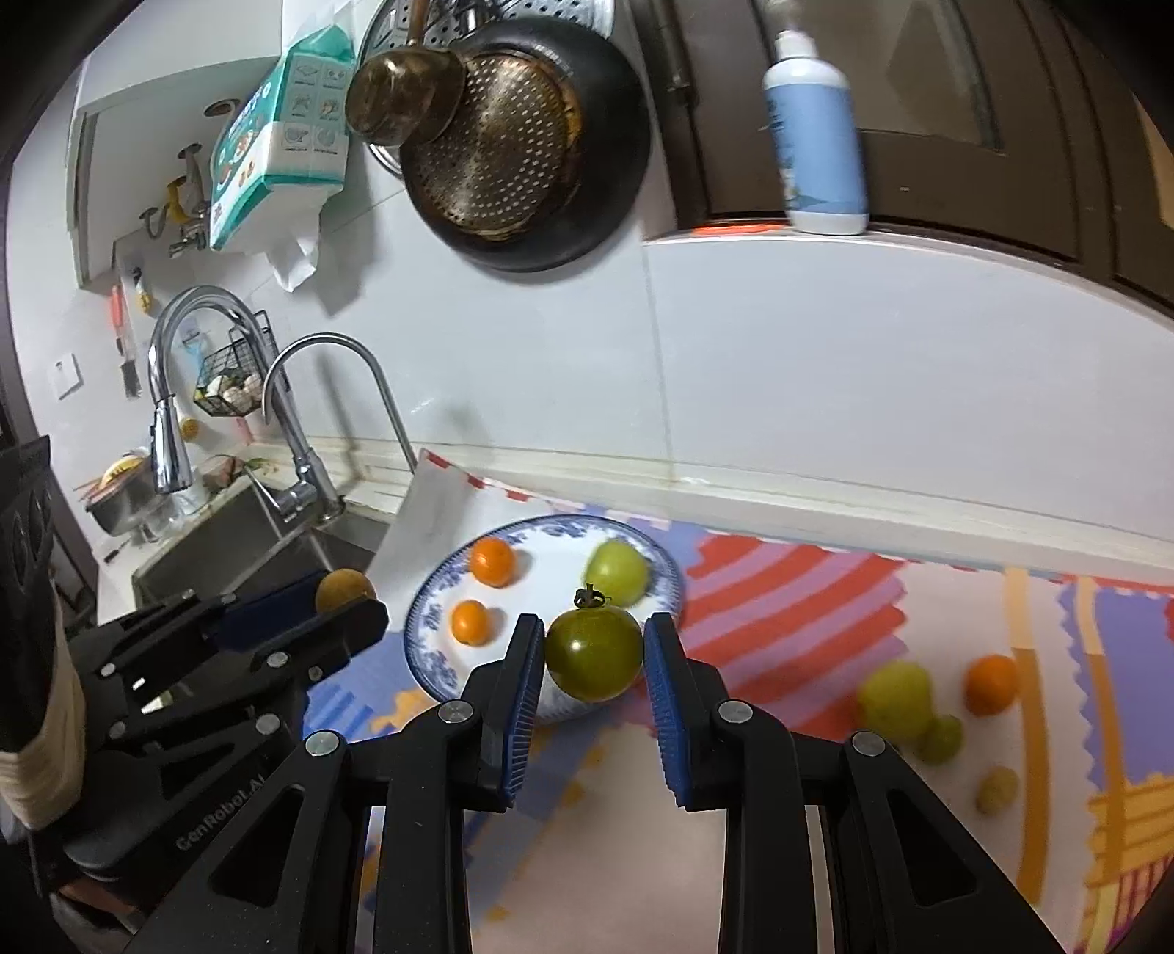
Plotting raw top-origin pixel (x, y) centers on a standard y-up chart, which point sits nearer the chart's top, the small green fruit at [894, 697] or the tap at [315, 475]?
the small green fruit

Interpolating halfway from the small green fruit at [894, 697] toward the small yellow fruit at [340, 588], is the new point to the left or right of where you started?
left

Which of the tap or the small green fruit at [894, 697] has the larger y coordinate if y increases downward in the image?
the small green fruit

A point one quarter of the way from the small green fruit at [894, 697] toward the tap lies on which side of the small green fruit at [894, 697], right or left?
left

Flicking between left and right images of a stereo camera here, which would appear to jump less: the orange at [491, 561] or the small yellow fruit at [340, 588]?
the orange

Moving the tap the greatest distance sideways to touch a side border, which border, right or left, would it touch?
right

